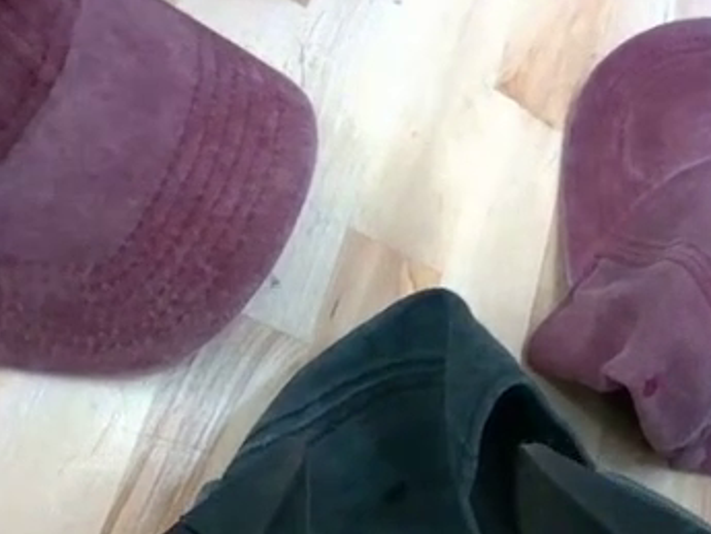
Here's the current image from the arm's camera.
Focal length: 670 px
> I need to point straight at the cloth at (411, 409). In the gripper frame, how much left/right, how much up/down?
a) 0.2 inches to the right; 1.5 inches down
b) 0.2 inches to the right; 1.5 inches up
a
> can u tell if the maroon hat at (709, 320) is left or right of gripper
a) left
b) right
b
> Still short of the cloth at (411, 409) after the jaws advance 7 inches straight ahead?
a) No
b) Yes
a
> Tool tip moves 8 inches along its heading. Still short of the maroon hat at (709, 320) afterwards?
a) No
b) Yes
a
